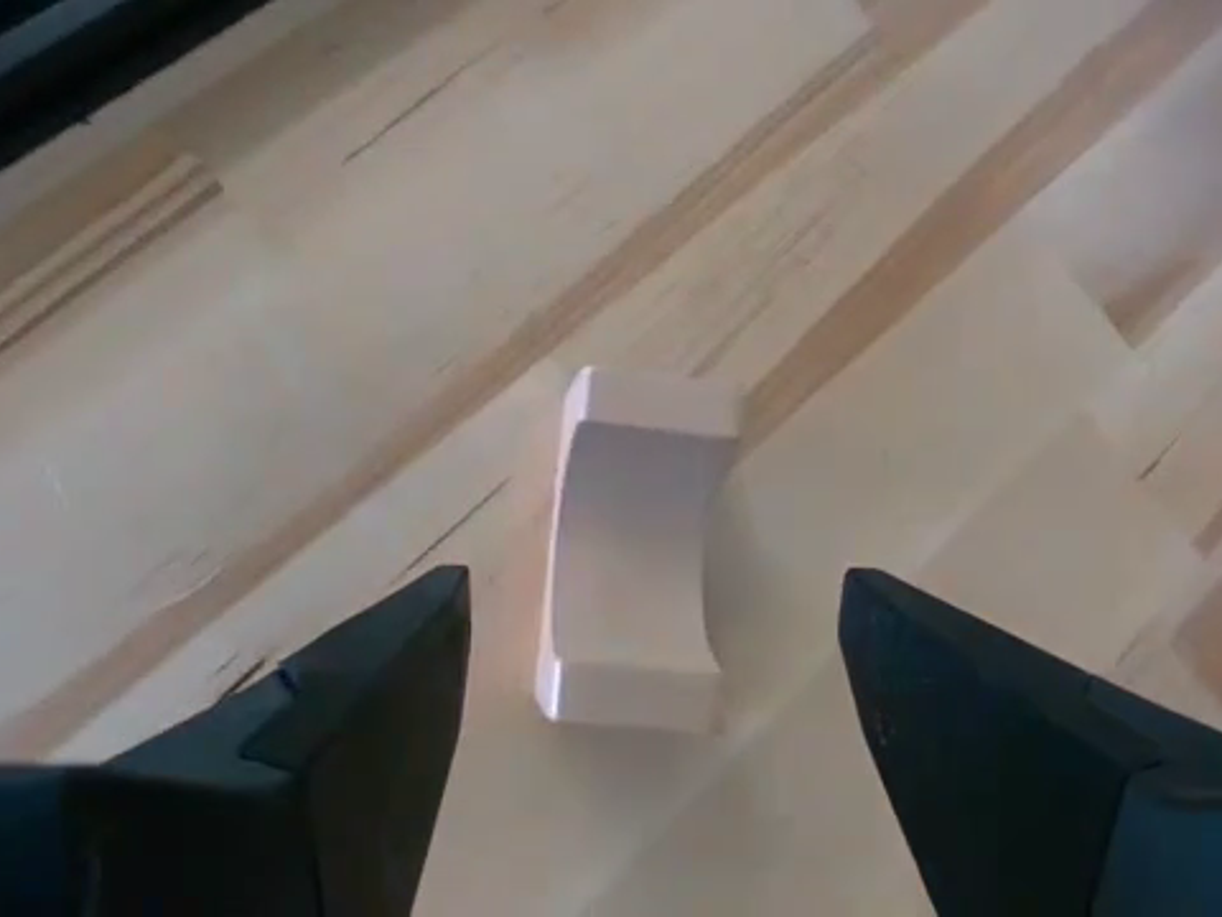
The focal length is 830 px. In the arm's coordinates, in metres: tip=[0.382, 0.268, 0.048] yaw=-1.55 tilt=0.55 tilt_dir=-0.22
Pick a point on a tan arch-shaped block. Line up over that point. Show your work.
Tan arch-shaped block: pixel (637, 574)
Where the gripper would land: (612, 614)
Gap right in the image: about 0.006 m
Gap up in the image: about 0.008 m
Image right, in the arm's axes = (cos(yaw), sin(yaw)) = (cos(-1.55), sin(-1.55)) = (0.021, -1.000)
Image up, in the arm's axes = (-sin(yaw), cos(yaw)) = (1.000, 0.021)
Move = gap right * image right + gap up * image up = 0.006 * (0.021, -1.000) + 0.008 * (1.000, 0.021) = (0.008, -0.006) m
New position = tip + move = (0.382, 0.268) + (0.008, -0.006) = (0.390, 0.262) m
Length of the move = sqrt(0.008^2 + (-0.006)^2) = 0.010 m
Lined up before moving (within 0.02 m)? 0.010 < 0.02, so yes
